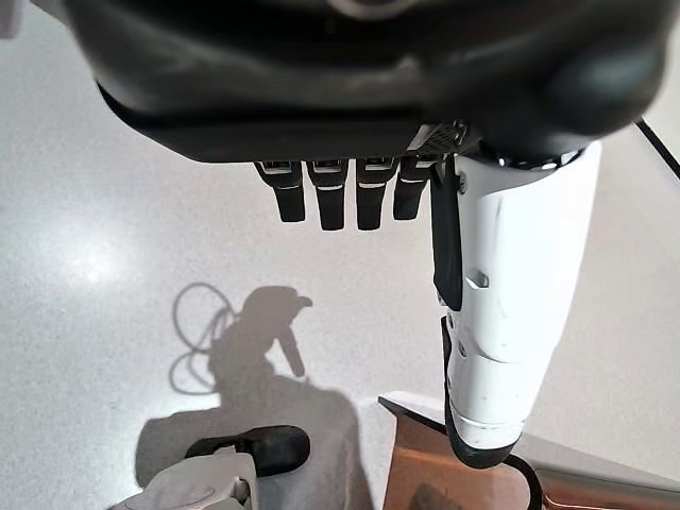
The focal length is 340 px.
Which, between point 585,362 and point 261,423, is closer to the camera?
point 261,423

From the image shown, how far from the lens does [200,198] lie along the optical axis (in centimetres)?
68.2

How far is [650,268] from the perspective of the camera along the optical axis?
40.57 inches

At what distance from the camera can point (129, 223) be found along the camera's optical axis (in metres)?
0.621

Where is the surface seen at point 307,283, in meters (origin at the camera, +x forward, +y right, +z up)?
(0.685, -0.085, -0.067)

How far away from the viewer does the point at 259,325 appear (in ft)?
2.047

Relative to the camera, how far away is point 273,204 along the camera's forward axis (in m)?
0.727

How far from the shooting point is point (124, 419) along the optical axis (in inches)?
20.22

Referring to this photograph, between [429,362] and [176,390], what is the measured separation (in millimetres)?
463

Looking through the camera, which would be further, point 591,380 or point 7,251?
point 591,380

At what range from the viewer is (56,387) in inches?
19.83

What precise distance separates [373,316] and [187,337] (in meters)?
0.343

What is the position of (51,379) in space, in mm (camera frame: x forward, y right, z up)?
(505, -441, -193)

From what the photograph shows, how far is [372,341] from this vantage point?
26.76 inches

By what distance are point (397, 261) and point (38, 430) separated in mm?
657

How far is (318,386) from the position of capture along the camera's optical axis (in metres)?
0.615

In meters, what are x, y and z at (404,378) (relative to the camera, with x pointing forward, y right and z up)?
(0.670, 0.104, -0.252)

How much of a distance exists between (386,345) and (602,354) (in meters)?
0.582

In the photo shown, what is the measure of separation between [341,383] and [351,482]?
15.6cm

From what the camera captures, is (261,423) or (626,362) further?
(626,362)

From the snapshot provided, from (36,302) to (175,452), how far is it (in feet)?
1.044
